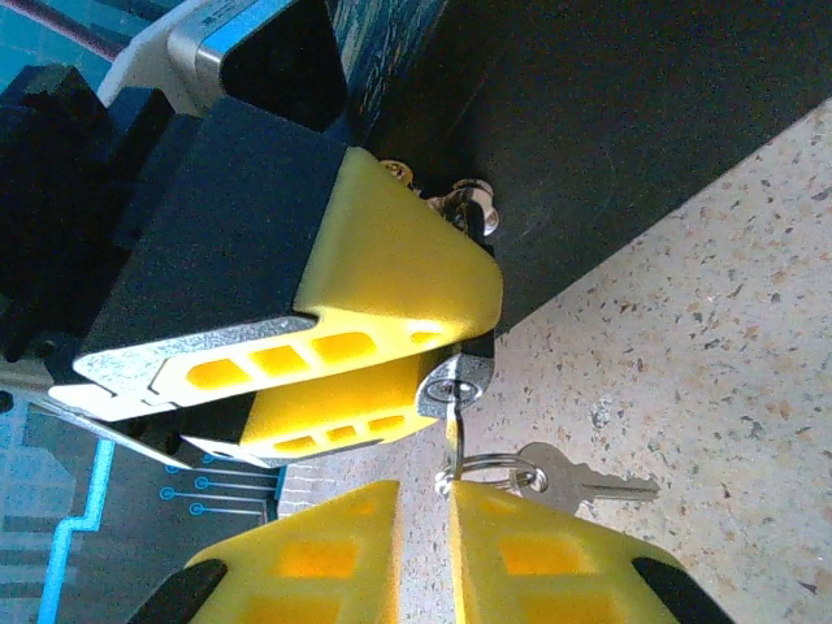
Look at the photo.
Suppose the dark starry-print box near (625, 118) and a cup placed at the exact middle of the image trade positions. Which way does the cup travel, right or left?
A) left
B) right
B
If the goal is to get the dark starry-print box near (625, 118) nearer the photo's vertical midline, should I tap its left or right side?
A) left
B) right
B
